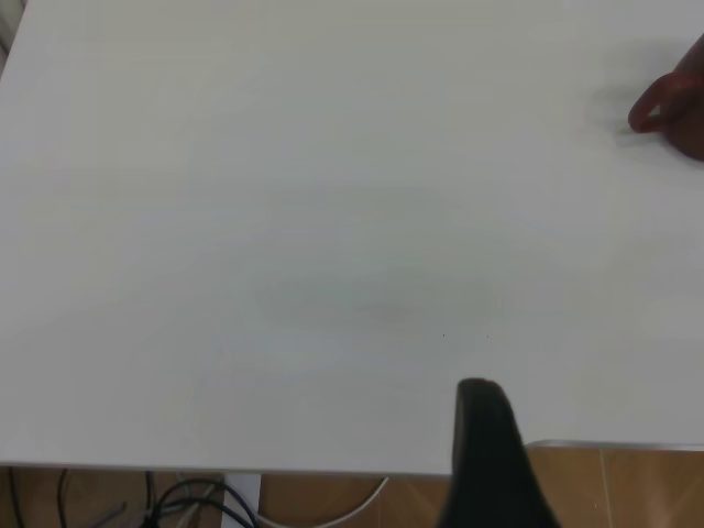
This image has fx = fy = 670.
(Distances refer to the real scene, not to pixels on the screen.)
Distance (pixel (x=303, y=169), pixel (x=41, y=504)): 103 cm
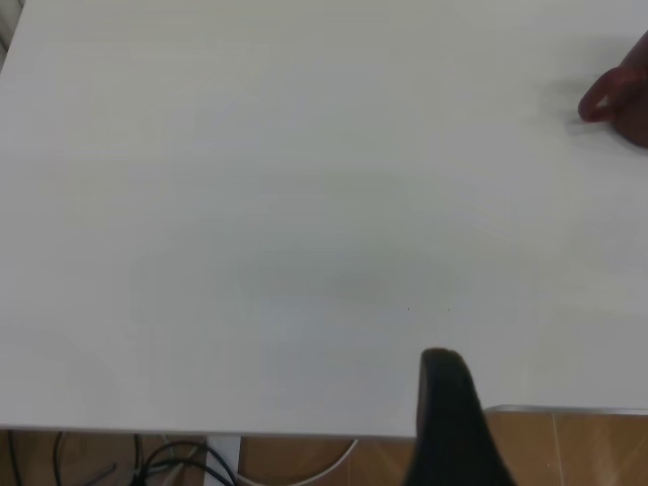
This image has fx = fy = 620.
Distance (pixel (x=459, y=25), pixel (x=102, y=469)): 109 cm
